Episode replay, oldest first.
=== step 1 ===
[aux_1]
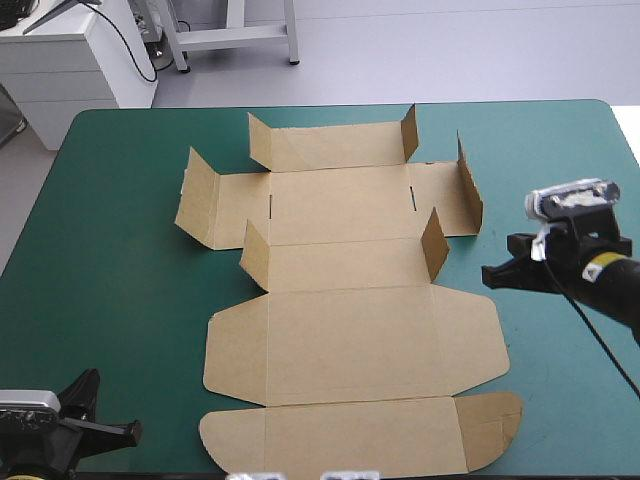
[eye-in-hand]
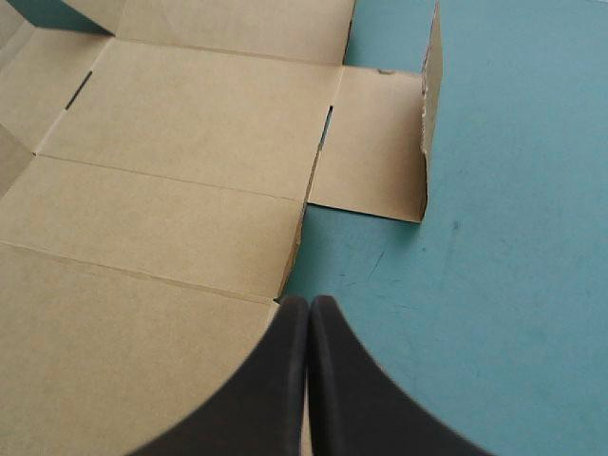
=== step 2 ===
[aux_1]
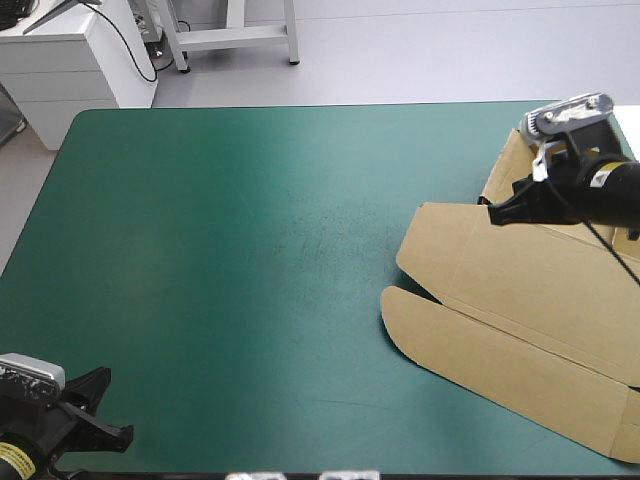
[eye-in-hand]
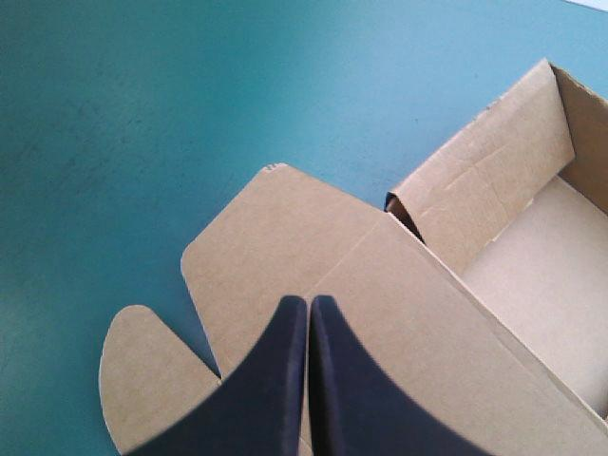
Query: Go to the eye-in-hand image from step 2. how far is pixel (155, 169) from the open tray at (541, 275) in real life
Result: approximately 376mm
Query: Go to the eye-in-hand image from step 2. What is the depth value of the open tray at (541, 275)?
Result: approximately 428mm
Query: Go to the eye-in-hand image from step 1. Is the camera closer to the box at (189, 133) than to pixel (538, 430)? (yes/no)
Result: no
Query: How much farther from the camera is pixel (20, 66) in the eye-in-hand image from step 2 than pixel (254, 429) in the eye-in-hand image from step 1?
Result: 444mm
